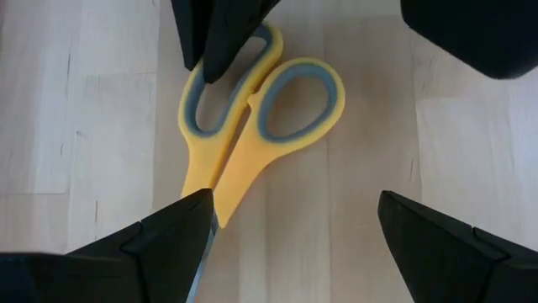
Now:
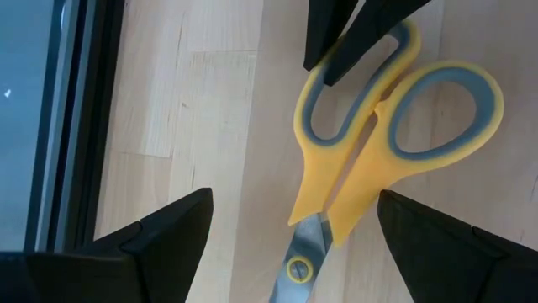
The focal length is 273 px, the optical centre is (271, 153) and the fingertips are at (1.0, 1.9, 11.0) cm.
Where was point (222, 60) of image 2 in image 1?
[119, 83]
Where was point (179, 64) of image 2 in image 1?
[70, 89]
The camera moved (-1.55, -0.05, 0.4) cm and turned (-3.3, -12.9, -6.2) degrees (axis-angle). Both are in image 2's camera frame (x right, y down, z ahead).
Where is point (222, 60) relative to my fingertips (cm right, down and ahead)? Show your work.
In image 1: (119, 83)
Lens distortion: small
Corrected for the turn = (119, 83) rotated by (3.3, 12.9, 6.2) degrees = (198, 61)
Parallax in x = 198 − 222 = -24 px
Pixels from centre = 198 − 271 = -73 px
Depth = (focal length × move right − pixels from centre × move ahead) / parallax = (273 × (-1.55) − (-73) × 0.4) / (-24) = (-423.15 − (-29.2)) / (-24) = -393.95 / (-24) = 16.4 cm
Right of the camera = (x − centre x) × depth / focal length = (222 − 271) × 16.4 / 273 = -2.9 cm
Down from the camera = (y − centre y) × depth / focal length = (60 − 153) × 16.4 / 273 = -5.6 cm
From the fingertips = (right, down, depth) − fingertips = (-2.9, -5.6, 16.4) − (1.0, 1.9, 11.0) = (-3.9, -7.5, 5.4) cm
Between the fingers? no
